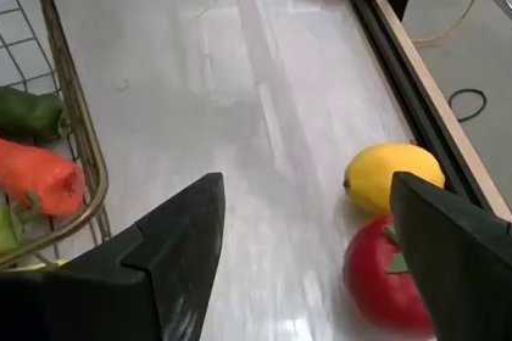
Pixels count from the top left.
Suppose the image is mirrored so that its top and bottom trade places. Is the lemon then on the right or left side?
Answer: right
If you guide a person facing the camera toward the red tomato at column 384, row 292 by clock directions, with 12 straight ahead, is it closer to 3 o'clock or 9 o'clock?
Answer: 9 o'clock
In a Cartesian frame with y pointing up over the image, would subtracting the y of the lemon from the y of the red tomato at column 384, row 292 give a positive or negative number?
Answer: negative
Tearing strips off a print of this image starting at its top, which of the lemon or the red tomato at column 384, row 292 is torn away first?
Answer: the lemon
